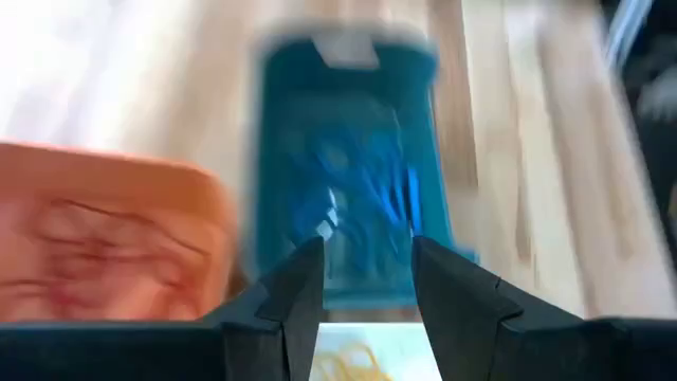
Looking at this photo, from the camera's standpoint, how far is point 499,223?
0.987 feet

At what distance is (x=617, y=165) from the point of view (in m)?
0.334

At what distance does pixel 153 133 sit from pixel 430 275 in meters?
0.283

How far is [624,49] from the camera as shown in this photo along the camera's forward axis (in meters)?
0.402

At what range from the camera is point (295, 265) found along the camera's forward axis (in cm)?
8.2

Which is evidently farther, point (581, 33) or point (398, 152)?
point (581, 33)

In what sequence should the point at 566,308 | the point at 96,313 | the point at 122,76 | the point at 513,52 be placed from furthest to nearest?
the point at 513,52 > the point at 122,76 > the point at 566,308 > the point at 96,313

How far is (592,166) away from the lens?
33.0 cm

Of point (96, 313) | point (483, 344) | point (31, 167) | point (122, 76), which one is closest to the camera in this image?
point (483, 344)

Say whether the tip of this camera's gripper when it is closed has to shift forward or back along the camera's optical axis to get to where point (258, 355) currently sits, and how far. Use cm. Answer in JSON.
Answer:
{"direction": "back", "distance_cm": 6.4}

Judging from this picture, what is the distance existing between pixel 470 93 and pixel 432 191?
0.130 metres

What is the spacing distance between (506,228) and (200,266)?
0.841 ft

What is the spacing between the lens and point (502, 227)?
0.300 meters

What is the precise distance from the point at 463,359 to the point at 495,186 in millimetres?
269

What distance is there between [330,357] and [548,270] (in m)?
0.198

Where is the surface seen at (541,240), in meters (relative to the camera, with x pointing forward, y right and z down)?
(0.300, 0.177, 0.042)

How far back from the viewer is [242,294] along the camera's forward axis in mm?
68

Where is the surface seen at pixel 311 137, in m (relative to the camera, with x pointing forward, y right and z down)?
(0.306, -0.026, -0.050)

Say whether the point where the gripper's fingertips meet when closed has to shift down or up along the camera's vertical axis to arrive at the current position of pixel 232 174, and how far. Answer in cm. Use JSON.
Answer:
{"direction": "up", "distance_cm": 3.5}

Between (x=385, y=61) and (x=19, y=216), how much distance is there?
1.018 feet

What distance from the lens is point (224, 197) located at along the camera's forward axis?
214 millimetres

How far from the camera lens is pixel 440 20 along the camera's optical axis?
1.218ft

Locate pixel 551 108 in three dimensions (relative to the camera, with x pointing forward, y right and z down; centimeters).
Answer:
(34.8, 21.6, -8.7)

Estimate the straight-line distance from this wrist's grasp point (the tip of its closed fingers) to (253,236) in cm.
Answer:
10.4

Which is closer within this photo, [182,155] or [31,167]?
[31,167]

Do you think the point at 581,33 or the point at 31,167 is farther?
the point at 581,33

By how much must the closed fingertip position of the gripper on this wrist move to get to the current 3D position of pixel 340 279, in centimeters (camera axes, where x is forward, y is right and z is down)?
(15.5, -1.1, 4.8)
